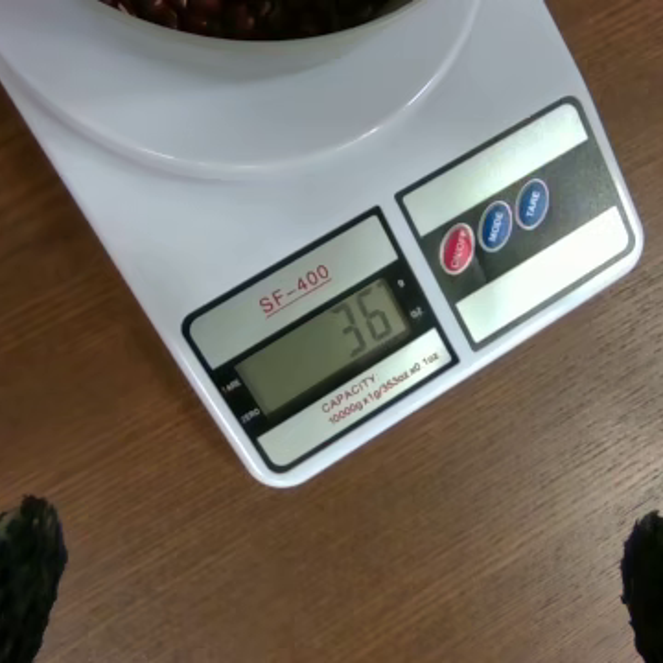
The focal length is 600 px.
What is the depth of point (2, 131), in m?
0.179
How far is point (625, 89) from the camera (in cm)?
21.5
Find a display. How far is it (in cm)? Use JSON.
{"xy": [343, 337], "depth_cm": 18.1}
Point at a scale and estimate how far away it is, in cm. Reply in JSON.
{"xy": [356, 203], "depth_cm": 17.6}
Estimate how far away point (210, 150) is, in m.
0.156
